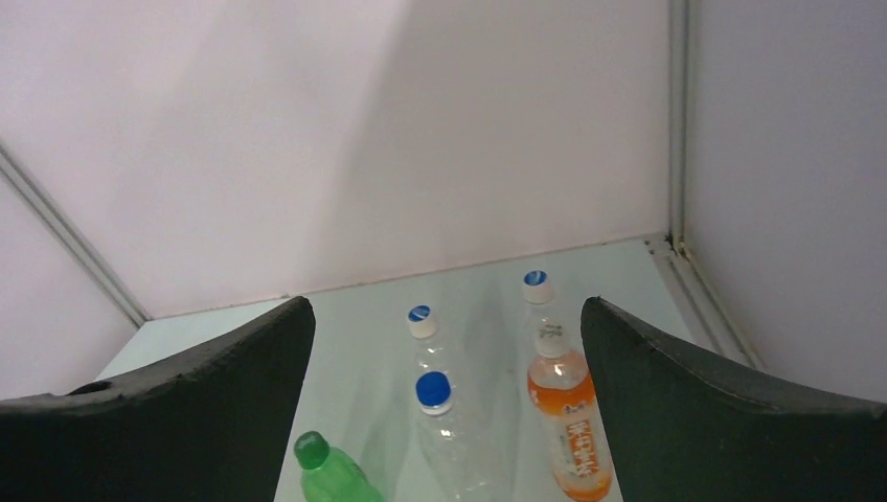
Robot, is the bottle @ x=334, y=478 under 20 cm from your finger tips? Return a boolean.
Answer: False
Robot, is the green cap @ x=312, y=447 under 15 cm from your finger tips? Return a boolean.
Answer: False
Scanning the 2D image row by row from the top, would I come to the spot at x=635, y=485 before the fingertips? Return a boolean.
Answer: False
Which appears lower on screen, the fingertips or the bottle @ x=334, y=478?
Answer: The bottle @ x=334, y=478
